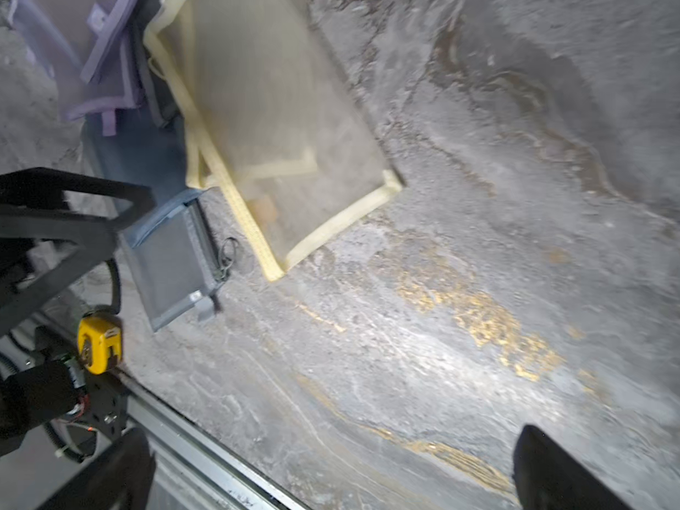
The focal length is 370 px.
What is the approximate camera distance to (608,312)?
19.4 cm

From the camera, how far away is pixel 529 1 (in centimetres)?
19.0

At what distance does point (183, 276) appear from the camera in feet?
1.127

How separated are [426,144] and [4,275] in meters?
0.232

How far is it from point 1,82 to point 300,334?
1.801 feet

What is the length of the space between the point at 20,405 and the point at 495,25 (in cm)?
55.4

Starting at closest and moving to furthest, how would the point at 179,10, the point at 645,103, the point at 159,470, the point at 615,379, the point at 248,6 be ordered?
the point at 645,103
the point at 615,379
the point at 248,6
the point at 179,10
the point at 159,470

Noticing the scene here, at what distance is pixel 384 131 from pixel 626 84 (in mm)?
127

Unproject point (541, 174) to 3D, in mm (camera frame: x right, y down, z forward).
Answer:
(109, -41, 199)

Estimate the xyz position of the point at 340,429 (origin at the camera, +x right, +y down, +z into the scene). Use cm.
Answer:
(0.0, 12.3, 28.5)

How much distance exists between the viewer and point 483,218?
218mm

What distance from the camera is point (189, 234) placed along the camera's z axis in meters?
0.332

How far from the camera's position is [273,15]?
0.883 feet

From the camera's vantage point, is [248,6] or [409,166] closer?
[409,166]

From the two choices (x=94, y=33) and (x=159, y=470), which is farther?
(x=159, y=470)

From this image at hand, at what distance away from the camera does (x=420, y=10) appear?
0.218m

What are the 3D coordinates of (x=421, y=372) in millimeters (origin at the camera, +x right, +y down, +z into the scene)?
(54, 72, 248)

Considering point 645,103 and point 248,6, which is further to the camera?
point 248,6

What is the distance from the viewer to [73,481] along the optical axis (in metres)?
0.078

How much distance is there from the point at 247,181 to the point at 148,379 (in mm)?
248

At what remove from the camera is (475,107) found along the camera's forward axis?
0.691 feet

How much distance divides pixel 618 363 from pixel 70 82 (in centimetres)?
49.5

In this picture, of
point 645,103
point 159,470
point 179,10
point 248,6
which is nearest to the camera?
point 645,103
